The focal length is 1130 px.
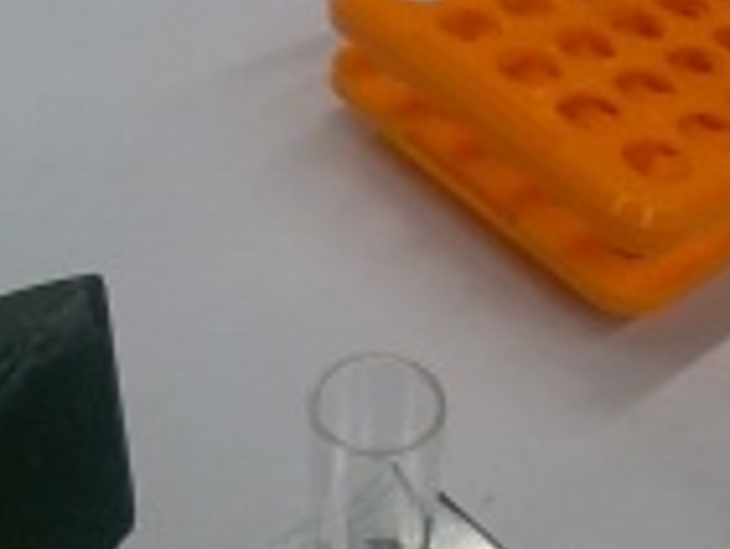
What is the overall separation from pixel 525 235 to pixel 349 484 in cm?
17.4

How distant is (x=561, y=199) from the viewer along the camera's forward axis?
0.890 feet

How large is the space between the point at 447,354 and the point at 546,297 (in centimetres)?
3.5

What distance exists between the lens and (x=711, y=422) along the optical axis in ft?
0.897

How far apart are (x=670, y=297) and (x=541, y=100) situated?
6.0 centimetres

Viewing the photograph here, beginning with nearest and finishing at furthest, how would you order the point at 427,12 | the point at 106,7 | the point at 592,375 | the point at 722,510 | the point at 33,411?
the point at 33,411, the point at 722,510, the point at 592,375, the point at 427,12, the point at 106,7

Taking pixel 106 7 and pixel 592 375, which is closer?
pixel 592 375

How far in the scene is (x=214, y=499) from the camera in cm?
24.9

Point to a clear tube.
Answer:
(380, 499)

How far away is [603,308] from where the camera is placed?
0.299 metres

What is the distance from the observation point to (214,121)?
0.342 m

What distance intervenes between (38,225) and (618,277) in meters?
0.148

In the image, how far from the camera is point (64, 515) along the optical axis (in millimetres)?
83

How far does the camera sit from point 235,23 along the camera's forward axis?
1.250 ft

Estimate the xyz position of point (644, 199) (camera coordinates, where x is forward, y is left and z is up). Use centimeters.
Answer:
(25.7, -6.6, 1.8)

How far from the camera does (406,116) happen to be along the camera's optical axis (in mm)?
315

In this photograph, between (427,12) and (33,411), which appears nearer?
(33,411)

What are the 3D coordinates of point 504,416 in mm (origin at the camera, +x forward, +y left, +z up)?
(270, -35, -34)
